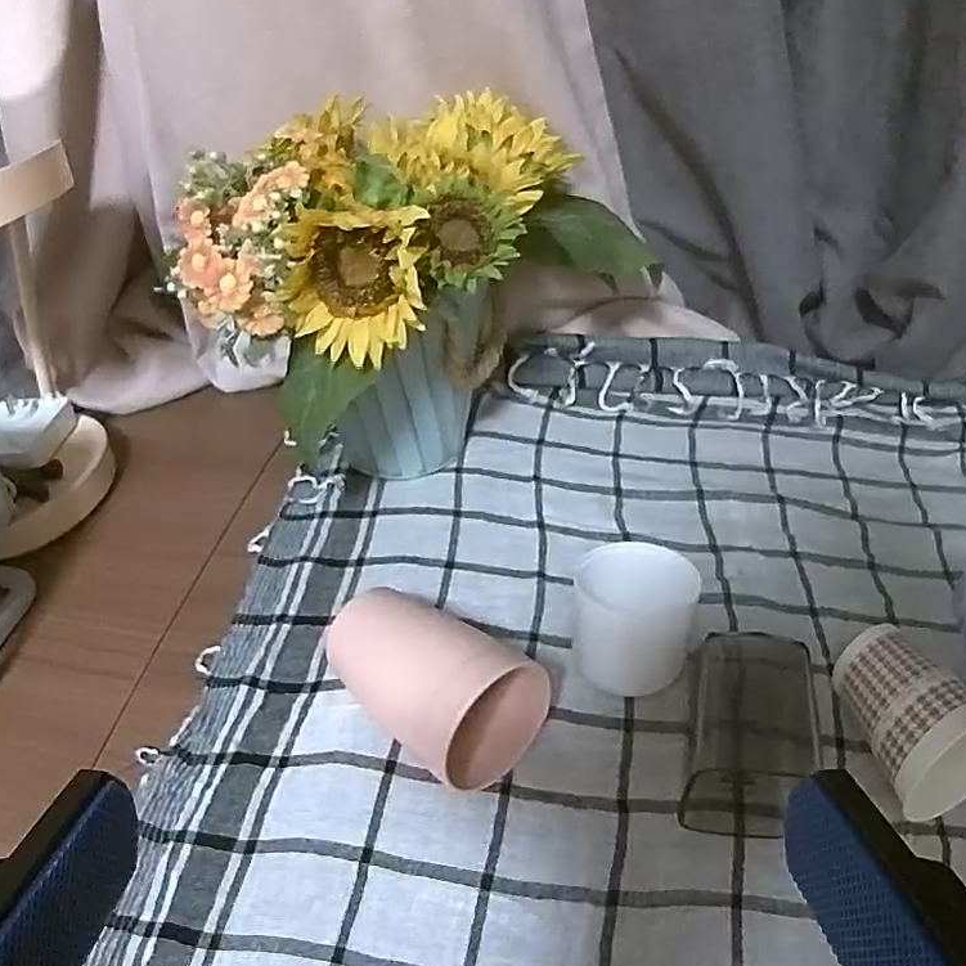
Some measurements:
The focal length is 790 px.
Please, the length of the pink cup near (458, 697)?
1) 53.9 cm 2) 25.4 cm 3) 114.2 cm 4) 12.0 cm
4
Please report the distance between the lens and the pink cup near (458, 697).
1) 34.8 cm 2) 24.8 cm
1
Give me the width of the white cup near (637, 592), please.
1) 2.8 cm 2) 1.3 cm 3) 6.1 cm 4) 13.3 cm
3
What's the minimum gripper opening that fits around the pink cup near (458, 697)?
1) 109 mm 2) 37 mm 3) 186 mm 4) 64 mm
4
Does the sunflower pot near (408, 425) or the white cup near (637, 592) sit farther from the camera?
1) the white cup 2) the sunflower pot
2
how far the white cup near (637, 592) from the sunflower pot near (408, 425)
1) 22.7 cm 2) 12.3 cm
1
